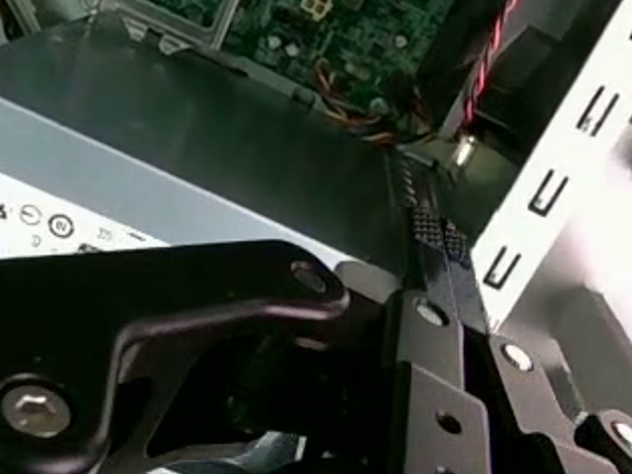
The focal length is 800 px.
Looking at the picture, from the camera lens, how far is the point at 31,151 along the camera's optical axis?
20.9cm

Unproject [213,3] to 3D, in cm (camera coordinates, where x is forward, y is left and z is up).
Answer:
(32.8, 4.0, 9.2)

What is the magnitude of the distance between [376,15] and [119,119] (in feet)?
0.45

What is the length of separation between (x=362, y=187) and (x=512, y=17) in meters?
0.10

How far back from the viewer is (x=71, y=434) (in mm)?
72

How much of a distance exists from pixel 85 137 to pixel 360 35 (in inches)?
6.06

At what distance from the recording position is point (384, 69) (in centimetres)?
33.4

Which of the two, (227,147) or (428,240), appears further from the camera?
(227,147)

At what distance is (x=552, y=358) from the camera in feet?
1.28

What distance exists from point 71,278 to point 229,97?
0.698ft

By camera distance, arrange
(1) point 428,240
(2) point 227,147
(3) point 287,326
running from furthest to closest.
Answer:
(2) point 227,147
(1) point 428,240
(3) point 287,326

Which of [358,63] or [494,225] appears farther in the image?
[358,63]

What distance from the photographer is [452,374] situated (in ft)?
0.36

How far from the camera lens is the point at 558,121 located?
0.18 meters

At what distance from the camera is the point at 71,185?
0.695 feet

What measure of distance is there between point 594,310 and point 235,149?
19.6cm

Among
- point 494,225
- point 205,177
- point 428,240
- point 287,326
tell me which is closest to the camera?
point 287,326

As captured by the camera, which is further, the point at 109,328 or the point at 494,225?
the point at 494,225

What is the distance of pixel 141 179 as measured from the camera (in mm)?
210

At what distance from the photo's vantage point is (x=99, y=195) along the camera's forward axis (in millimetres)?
212

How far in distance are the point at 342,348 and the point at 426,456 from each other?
35 millimetres

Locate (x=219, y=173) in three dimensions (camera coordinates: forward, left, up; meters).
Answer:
(0.225, 0.026, 0.017)

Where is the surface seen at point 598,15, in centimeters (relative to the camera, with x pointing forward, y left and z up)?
(18.1, -6.4, 5.0)
